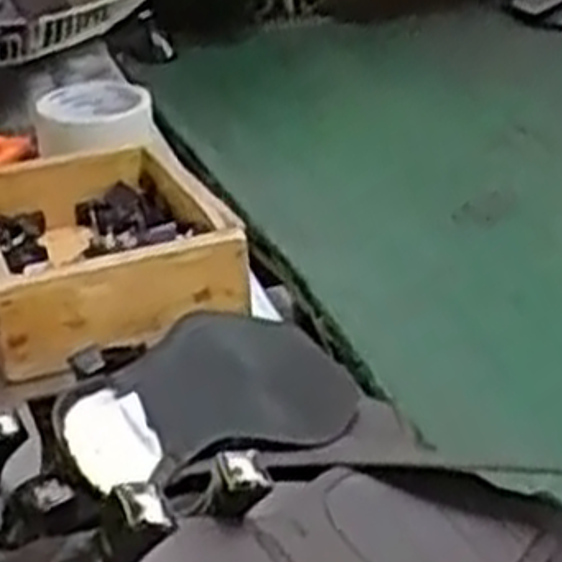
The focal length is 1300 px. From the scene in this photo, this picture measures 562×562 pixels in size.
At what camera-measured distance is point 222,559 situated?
42.1cm

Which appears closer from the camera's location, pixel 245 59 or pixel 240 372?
pixel 240 372

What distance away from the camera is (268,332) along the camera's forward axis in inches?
26.10

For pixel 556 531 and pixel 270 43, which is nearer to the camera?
pixel 556 531

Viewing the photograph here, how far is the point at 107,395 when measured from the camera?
50.5cm

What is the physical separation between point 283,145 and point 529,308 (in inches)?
16.53

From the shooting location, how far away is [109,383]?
51.6cm

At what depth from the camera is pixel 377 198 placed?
1.041 m

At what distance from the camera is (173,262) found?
74.8 centimetres

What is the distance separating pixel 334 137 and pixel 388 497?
738 millimetres

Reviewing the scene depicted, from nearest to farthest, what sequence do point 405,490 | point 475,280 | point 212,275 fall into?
point 405,490
point 212,275
point 475,280

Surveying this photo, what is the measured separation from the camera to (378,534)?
1.560 feet

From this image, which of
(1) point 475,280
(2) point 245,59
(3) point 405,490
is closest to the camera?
(3) point 405,490

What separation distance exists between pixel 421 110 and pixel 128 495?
92.1 centimetres

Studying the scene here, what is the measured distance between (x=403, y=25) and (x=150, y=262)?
38.33 inches

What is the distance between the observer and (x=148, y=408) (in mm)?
520

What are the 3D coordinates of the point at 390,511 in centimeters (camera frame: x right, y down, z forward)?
(4.0, 8.5, 49.7)

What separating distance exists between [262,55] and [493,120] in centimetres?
47.9

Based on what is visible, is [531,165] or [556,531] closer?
[556,531]

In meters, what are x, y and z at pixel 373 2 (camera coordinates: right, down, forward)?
(0.122, -0.363, 1.681)

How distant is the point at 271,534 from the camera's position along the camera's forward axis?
0.446 meters

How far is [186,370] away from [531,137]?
2.080 ft

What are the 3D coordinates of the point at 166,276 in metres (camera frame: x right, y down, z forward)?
(-0.066, -0.002, 0.751)
